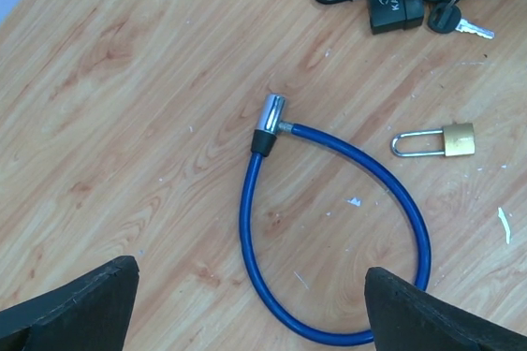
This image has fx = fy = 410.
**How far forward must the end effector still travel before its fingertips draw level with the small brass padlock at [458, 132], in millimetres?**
227 millimetres

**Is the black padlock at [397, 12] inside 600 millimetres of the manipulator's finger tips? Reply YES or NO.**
YES

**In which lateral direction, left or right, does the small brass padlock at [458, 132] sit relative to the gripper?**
right

